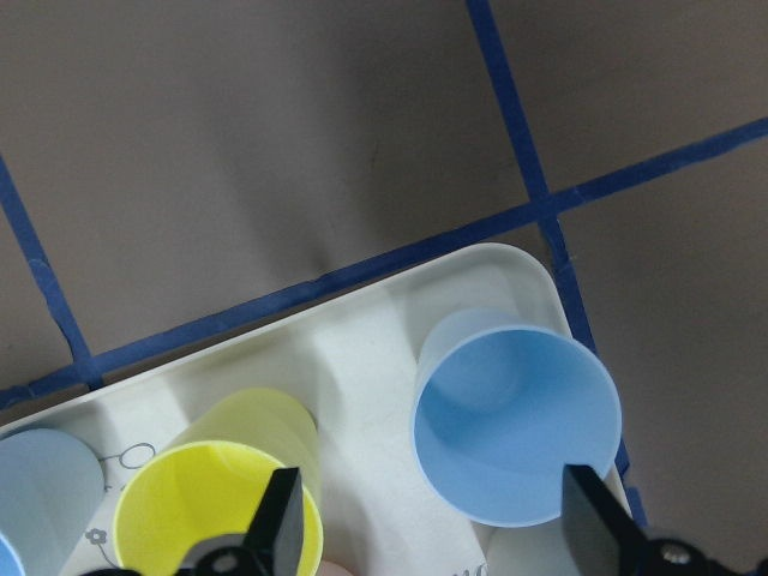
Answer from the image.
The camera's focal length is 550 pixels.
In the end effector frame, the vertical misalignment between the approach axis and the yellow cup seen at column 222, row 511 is 5.0 cm down.
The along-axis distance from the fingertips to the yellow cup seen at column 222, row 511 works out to 8.2 cm.
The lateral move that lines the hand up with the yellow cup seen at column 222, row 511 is 8.6 cm left.
